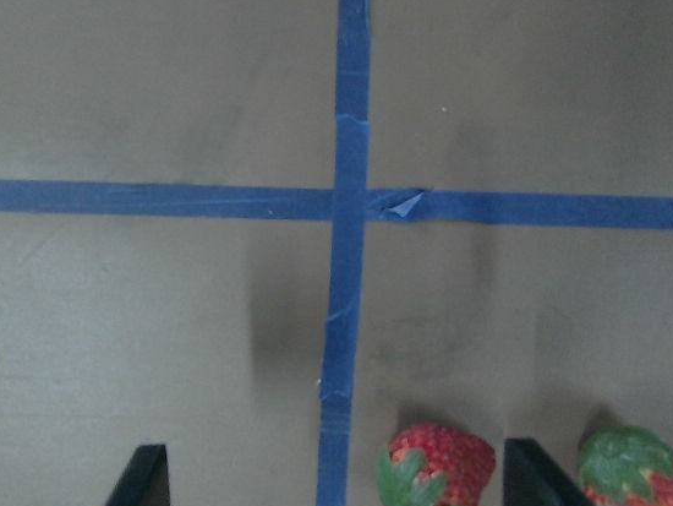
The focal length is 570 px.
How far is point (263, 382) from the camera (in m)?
0.18
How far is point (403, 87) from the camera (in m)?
0.17
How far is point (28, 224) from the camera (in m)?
0.18
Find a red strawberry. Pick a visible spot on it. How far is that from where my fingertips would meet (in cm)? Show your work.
Where the fingertips would meet: at (332, 456), depth: about 16.0 cm
Red strawberry: at (436, 469), depth: about 16.0 cm
Forward = object depth - fingertip depth = 16.0 - 16.0 = 0.0 cm
Right of the fingertips: about 2.9 cm
Down from the fingertips: about 0.4 cm
Straight-line distance = sqrt(forward^2 + right^2 + down^2) = sqrt(0.0^2 + 2.9^2 + 0.4^2) = 2.9 cm
